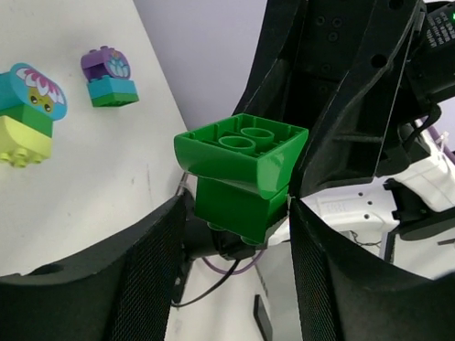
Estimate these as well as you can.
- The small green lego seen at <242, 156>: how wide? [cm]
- The physical width of the small green lego seen at <242, 156> comes out to 4.3 centimetres.
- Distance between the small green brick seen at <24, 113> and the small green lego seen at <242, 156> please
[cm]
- The real-world distance between the small green brick seen at <24, 113> and the small green lego seen at <242, 156> is approximately 25.6 centimetres.
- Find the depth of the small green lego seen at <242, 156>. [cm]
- From the viewpoint of this photo, the small green lego seen at <242, 156> is 11.2 centimetres away.
